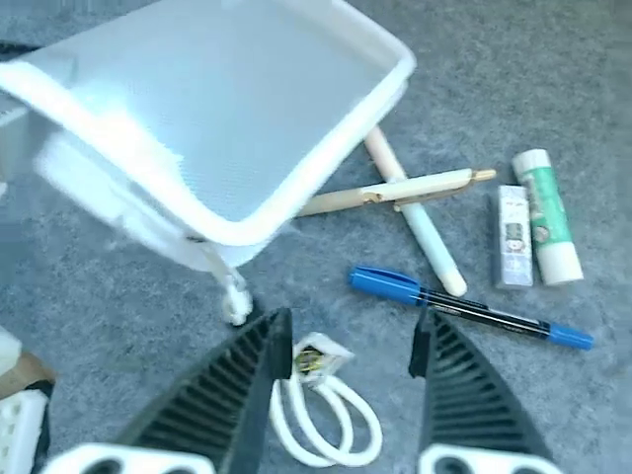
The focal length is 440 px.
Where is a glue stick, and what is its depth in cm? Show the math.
Pixel: (543, 214)
Endpoints: (528, 150), (563, 282)
Size in pixels = √((563 - 528)² + (282 - 150)²) = 137 px
True size ≈ 8.2 cm
Depth = focal length · true size / size in pixels = 440 · 8.2 / 137 = 26.3 cm
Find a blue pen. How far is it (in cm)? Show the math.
Pixel: (465, 308)
Endpoints: (350, 274), (593, 340)
Size in pixels = √((593 - 350)² + (340 - 274)²) = 252 px
True size ≈ 13.8 cm
Depth = focal length · true size / size in pixels = 440 · 13.8 / 252 = 24.1 cm
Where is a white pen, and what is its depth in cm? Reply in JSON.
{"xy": [420, 229], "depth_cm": 26.5}
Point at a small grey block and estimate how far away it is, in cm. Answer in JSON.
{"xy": [513, 237], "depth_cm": 25.5}
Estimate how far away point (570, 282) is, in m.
0.252
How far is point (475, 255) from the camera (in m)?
0.268
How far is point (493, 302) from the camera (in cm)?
26.0
